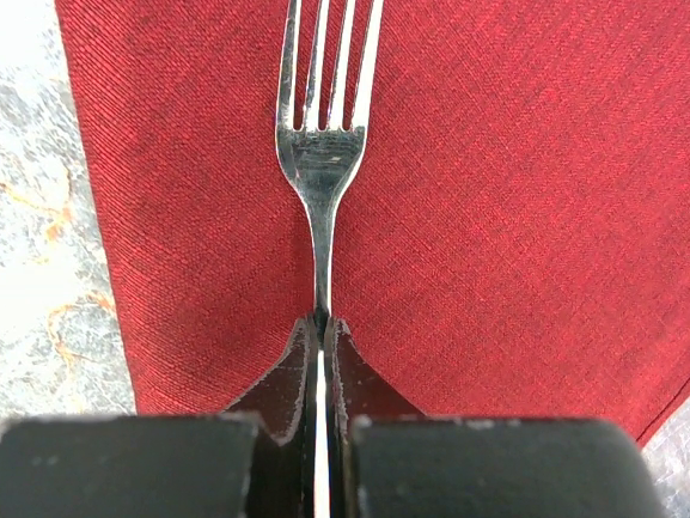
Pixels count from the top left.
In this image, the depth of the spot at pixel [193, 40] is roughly 11.4 centimeters.
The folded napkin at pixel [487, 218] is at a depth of 16.8 centimeters.
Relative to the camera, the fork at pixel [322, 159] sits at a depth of 13.2 centimeters.
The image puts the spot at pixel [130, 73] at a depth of 11.0 centimeters.
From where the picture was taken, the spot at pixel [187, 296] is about 13.2 centimeters away.
